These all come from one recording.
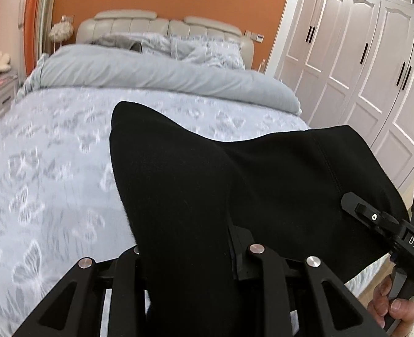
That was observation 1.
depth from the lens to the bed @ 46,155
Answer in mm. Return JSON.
{"value_mm": 414}
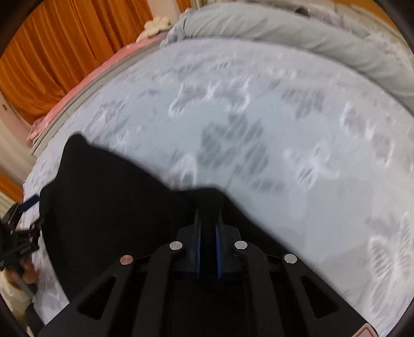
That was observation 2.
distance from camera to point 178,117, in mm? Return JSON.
{"value_mm": 241}
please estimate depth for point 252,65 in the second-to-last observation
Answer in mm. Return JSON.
{"value_mm": 2098}
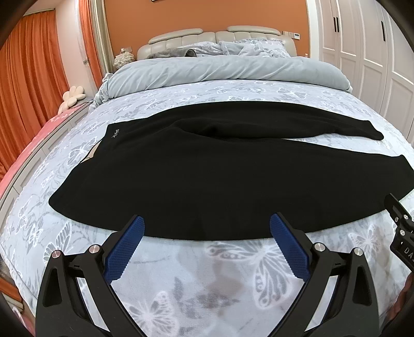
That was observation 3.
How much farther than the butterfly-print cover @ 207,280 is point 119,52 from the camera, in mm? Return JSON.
{"value_mm": 1401}
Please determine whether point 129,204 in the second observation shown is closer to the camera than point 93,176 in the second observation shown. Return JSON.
{"value": true}
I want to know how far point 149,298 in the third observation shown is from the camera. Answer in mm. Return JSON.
{"value_mm": 124}
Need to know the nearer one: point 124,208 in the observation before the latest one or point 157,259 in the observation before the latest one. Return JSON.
{"value": "point 157,259 in the observation before the latest one"}
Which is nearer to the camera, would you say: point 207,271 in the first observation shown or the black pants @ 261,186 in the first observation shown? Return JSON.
{"value": "point 207,271 in the first observation shown"}
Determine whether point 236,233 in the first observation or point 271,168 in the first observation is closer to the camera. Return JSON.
{"value": "point 236,233 in the first observation"}
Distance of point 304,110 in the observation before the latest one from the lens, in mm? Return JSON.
{"value_mm": 200}
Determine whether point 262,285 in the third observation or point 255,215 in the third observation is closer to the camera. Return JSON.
{"value": "point 262,285 in the third observation"}
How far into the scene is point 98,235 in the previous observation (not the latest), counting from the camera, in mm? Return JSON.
{"value_mm": 133}
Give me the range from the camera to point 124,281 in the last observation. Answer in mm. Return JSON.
{"value_mm": 137}
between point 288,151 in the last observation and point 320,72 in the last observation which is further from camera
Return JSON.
{"value": "point 320,72 in the last observation"}
